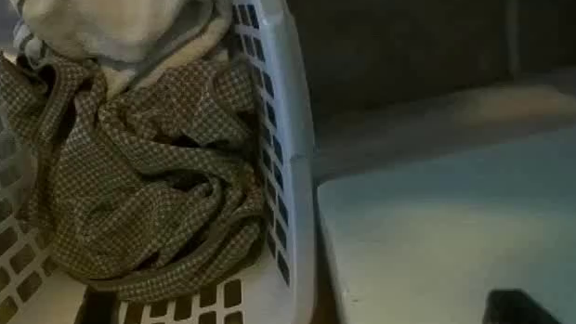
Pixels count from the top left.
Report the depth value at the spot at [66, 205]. Approximately 82 cm.
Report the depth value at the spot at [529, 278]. Approximately 43 cm.
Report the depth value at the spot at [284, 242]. Approximately 73 cm.
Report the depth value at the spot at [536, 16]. Approximately 93 cm.
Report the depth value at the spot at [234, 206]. Approximately 82 cm.
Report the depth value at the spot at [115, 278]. Approximately 86 cm.
